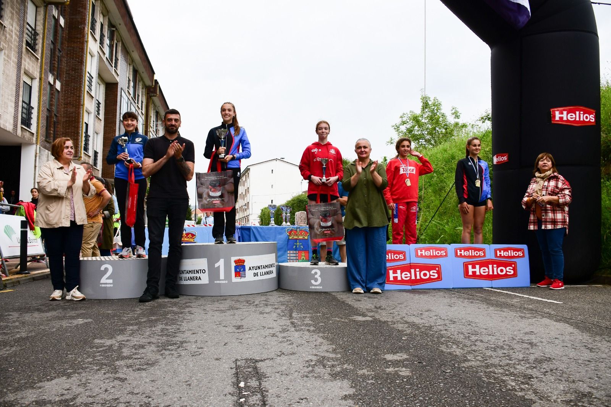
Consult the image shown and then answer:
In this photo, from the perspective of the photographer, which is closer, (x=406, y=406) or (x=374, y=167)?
(x=406, y=406)

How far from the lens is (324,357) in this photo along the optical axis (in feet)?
9.22

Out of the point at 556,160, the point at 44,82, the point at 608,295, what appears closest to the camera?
the point at 608,295

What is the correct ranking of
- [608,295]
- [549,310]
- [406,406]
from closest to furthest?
[406,406] < [549,310] < [608,295]

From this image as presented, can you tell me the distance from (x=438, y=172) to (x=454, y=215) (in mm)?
3555

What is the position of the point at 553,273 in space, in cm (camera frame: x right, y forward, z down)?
(362, 650, 103)

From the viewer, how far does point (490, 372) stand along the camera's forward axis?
251cm

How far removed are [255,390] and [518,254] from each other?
5.88 metres

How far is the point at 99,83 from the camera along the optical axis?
28.5 metres

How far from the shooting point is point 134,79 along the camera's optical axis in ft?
119

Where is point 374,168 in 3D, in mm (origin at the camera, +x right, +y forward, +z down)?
(884, 5691, -448)

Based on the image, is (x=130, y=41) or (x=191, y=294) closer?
(x=191, y=294)

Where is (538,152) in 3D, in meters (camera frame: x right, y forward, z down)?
(3.73, 7.09, -0.81)

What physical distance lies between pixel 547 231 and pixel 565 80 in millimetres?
2492

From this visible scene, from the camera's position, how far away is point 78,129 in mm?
22062

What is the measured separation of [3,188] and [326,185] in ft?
55.8

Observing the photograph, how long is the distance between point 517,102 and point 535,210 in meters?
1.93

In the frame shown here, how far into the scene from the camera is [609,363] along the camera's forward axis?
2.71m

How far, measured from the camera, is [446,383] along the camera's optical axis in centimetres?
234

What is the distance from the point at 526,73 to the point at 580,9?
1.30 meters

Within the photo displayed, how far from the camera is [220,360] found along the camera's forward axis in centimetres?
275

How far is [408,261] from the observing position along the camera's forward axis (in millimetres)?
6512

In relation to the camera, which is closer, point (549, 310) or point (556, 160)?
point (549, 310)
